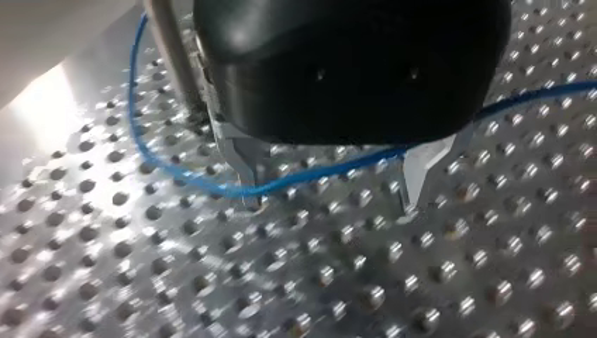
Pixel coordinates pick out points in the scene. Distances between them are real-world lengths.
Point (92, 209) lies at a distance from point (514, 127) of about 199 millimeters.
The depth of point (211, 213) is 187 millimeters.
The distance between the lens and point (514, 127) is 202 millimeters.
